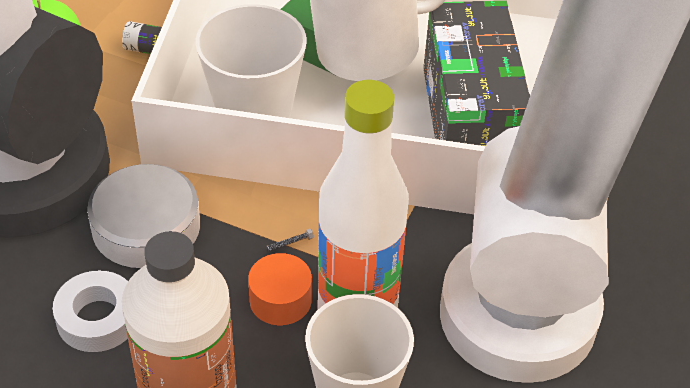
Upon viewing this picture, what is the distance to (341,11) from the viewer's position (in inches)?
37.04

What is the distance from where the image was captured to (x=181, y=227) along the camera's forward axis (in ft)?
2.98

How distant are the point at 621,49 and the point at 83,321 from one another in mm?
440

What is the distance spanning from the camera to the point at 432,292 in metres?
0.92

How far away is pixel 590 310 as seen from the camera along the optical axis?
0.87 metres

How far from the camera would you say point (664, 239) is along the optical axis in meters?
0.96

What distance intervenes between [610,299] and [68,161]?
0.44 m

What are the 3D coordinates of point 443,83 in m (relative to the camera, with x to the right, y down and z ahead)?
(0.080, -0.089, 0.960)

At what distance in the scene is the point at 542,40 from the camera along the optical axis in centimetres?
110.7

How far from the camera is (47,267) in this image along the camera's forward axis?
3.029 feet

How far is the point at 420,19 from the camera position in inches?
44.19

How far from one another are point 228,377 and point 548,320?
231mm

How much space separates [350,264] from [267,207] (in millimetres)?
180

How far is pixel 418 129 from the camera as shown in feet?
3.37

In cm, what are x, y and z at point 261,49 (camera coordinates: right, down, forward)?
(-7.2, -12.5, 102.7)

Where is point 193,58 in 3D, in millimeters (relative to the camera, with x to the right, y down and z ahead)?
(-137, -123, 1078)

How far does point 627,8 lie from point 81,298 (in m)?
0.47
